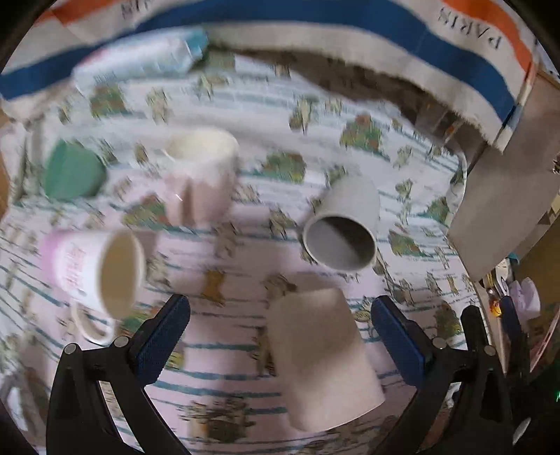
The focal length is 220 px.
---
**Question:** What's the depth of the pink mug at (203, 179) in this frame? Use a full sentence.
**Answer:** Along the camera's viewing axis, the pink mug at (203, 179) is 19.8 cm out.

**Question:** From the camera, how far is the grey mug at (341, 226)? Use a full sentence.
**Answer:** Seen from the camera, the grey mug at (341, 226) lies at a depth of 29.8 cm.

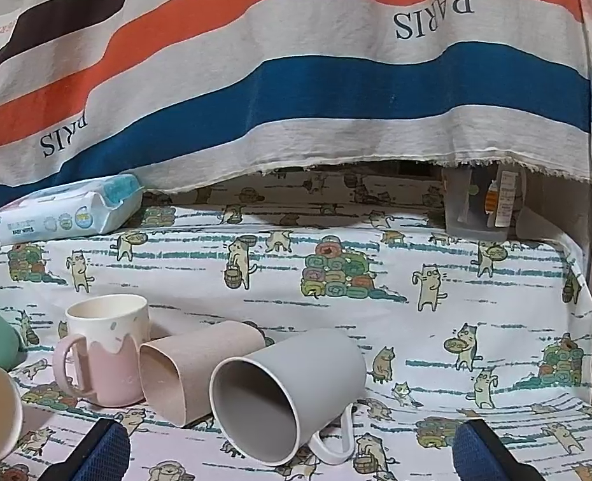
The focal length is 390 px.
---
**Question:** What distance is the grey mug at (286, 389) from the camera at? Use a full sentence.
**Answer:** From where the picture was taken, the grey mug at (286, 389) is about 23.3 cm away.

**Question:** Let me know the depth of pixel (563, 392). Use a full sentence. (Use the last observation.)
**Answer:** The camera is separated from pixel (563, 392) by 36.5 cm.

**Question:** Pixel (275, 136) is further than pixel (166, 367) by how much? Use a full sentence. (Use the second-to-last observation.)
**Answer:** Relative to pixel (166, 367), pixel (275, 136) is further back by 13.6 cm.

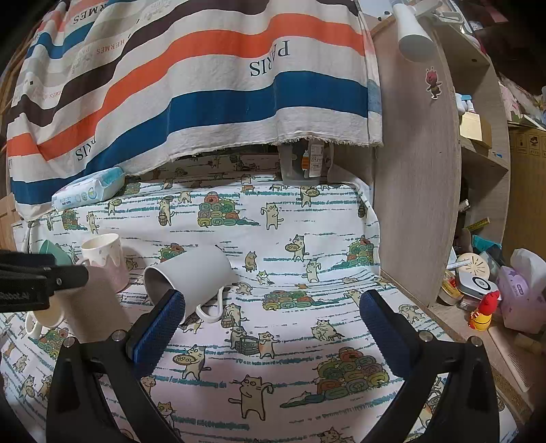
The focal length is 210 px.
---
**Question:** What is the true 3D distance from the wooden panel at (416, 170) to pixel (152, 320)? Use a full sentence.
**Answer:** The distance separating the wooden panel at (416, 170) and pixel (152, 320) is roughly 35.4 cm.

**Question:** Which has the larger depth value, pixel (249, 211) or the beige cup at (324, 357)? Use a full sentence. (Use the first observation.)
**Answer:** Of pixel (249, 211) and the beige cup at (324, 357), the one sitting further away is pixel (249, 211).

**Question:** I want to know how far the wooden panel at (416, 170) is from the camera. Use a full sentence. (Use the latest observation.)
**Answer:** Relative to the camera, the wooden panel at (416, 170) sits at a depth of 25.8 cm.

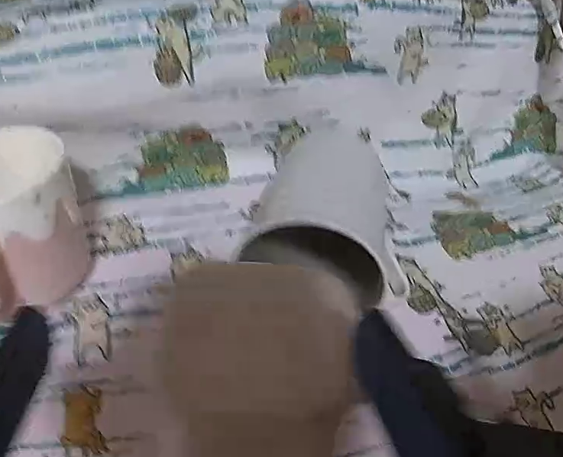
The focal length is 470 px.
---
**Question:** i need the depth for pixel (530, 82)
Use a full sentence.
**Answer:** Pixel (530, 82) has a depth from the camera of 44.8 cm.

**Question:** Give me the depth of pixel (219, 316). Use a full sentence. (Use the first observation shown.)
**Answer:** The range from the camera to pixel (219, 316) is 19.0 cm.

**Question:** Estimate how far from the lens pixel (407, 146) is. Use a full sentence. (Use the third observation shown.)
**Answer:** The camera's distance to pixel (407, 146) comes out to 26.8 cm.

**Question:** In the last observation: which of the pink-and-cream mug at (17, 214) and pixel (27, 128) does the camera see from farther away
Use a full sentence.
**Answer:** Of the pink-and-cream mug at (17, 214) and pixel (27, 128), the camera is farther from pixel (27, 128).

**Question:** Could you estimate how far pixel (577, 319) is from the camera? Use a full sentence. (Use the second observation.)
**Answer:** The scene depth at pixel (577, 319) is 37.2 cm.

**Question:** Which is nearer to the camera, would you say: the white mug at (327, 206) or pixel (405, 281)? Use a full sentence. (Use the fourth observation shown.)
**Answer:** Of pixel (405, 281) and the white mug at (327, 206), the one nearer the lens is the white mug at (327, 206).

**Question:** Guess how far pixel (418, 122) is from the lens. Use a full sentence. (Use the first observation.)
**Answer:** Pixel (418, 122) appears at a camera distance of 29.8 cm.

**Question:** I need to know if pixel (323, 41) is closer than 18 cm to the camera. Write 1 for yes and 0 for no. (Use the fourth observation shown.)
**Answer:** 0

